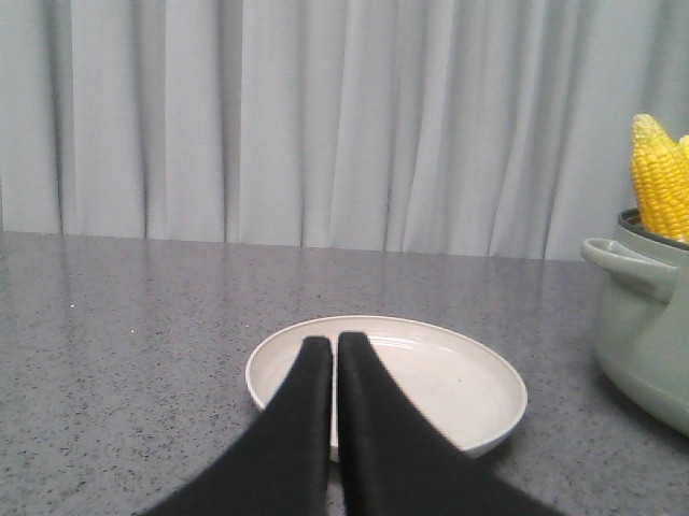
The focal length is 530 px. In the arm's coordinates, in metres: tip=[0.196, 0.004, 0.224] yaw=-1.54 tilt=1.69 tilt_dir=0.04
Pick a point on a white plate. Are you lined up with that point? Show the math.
White plate: pixel (463, 386)
Where the gripper would land if it went straight down: below the image
Gap right in the image ≈ 0.111 m
Gap up in the image ≈ 0.253 m
Image right, in the arm's axes = (cos(yaw), sin(yaw)) = (cos(-1.54), sin(-1.54)) = (0.031, -1.000)
Image up, in the arm's axes = (-sin(yaw), cos(yaw)) = (1.000, 0.031)
Move = gap right · image right + gap up · image up = 0.111 · (0.031, -1.000) + 0.253 · (1.000, 0.031) = (0.256, -0.103) m
Goal = tip + move = (0.196, 0.004) + (0.256, -0.103) = (0.452, -0.099) m
Length of the move = √(0.256² + (-0.103)²) = 0.276 m
Lined up (within 0.02 m)? 0.276 ≥ 0.02, so no
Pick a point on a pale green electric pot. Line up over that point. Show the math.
Pale green electric pot: pixel (642, 325)
Where the gripper would land if it went straight down: below the image
Gap right in the image ≈ 0.218 m
Gap up in the image ≈ 0.225 m
Image right, in the arm's axes = (cos(yaw), sin(yaw)) = (cos(-1.54), sin(-1.54)) = (0.031, -1.000)
Image up, in the arm's axes = (-sin(yaw), cos(yaw)) = (1.000, 0.031)
Move = gap right · image right + gap up · image up = 0.218 · (0.031, -1.000) + 0.225 · (1.000, 0.031) = (0.232, -0.211) m
Goal = tip + move = (0.196, 0.004) + (0.232, -0.211) = (0.428, -0.207) m
Length of the move = √(0.232² + (-0.211)²) = 0.314 m
Lined up before the move (within 0.02 m)? 0.314 ≥ 0.02, so no
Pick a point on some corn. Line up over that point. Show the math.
Corn: pixel (659, 167)
Where the gripper would land if it went straight down: below the image
Gap right in the image ≈ 0.240 m
Gap up in the image ≈ 0.274 m
Image right, in the arm's axes = (cos(yaw), sin(yaw)) = (cos(-1.54), sin(-1.54)) = (0.031, -1.000)
Image up, in the arm's axes = (-sin(yaw), cos(yaw)) = (1.000, 0.031)
Move = gap right · image right + gap up · image up = 0.240 · (0.031, -1.000) + 0.274 · (1.000, 0.031) = (0.281, -0.232) m
Goal = tip + move = (0.196, 0.004) + (0.281, -0.232) = (0.477, -0.228) m
Length of the move = √(0.281² + (-0.232)²) = 0.364 m
Lined up before the move (within 0.02 m)? 0.364 ≥ 0.02, so no
